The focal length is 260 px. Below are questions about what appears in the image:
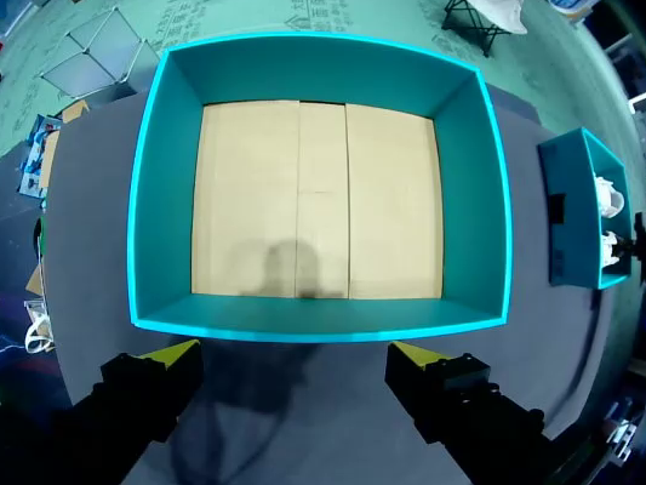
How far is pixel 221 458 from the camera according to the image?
0.309m

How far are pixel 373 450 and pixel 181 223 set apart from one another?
0.477 m

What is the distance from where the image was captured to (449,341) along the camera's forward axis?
353mm

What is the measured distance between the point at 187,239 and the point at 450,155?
378 mm

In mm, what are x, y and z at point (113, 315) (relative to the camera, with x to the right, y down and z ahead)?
(-337, 116, 299)

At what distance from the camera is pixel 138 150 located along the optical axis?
7.19 inches

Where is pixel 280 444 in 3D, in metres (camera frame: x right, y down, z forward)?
(-0.064, 0.330, 0.321)

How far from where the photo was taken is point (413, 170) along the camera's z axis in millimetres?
346

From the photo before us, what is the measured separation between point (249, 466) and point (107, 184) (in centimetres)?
54.9

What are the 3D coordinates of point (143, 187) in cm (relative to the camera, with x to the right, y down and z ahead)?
(-16.4, -5.3, 19.2)

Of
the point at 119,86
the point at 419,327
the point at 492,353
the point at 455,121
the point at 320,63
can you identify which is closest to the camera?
the point at 419,327

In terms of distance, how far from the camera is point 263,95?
1.022ft

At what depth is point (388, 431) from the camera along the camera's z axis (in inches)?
13.39

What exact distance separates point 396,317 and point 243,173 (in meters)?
0.257

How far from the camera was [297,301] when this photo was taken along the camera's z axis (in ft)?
1.008

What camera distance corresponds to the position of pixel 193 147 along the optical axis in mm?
299

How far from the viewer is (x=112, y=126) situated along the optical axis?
30.6 centimetres

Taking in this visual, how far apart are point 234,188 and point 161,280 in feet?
0.502

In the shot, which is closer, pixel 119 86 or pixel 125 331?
pixel 125 331

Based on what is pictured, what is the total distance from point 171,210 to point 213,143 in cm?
12.3

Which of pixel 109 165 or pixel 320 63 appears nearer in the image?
pixel 320 63

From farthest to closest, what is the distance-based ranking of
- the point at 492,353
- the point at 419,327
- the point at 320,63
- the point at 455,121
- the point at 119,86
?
the point at 119,86
the point at 492,353
the point at 455,121
the point at 320,63
the point at 419,327

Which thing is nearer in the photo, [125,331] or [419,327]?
[419,327]
